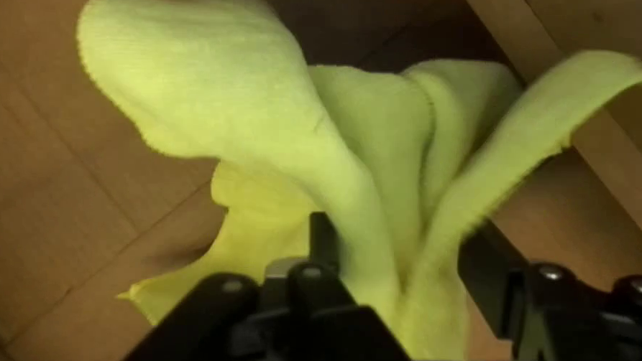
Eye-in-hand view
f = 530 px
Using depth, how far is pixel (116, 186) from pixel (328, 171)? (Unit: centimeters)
approximately 18.9 cm
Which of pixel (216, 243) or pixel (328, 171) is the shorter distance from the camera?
pixel (328, 171)
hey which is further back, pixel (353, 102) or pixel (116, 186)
pixel (116, 186)
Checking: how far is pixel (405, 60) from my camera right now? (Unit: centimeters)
approximately 29.7 cm
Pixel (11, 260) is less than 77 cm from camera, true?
yep
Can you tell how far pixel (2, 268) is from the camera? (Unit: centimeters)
approximately 30.8 cm
